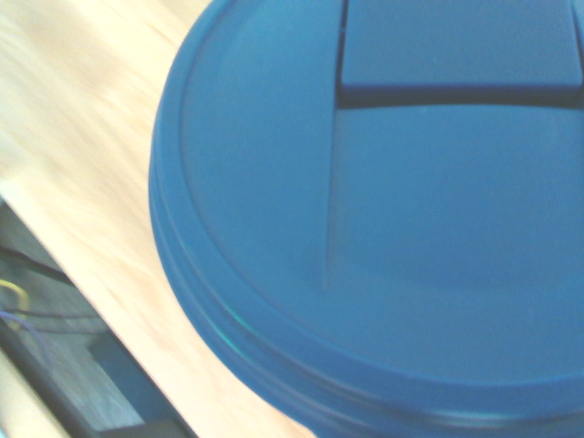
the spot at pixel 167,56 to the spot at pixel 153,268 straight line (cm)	17.4
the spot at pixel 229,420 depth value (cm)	37.9
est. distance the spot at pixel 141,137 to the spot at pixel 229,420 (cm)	22.3
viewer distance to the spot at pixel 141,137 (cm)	43.8
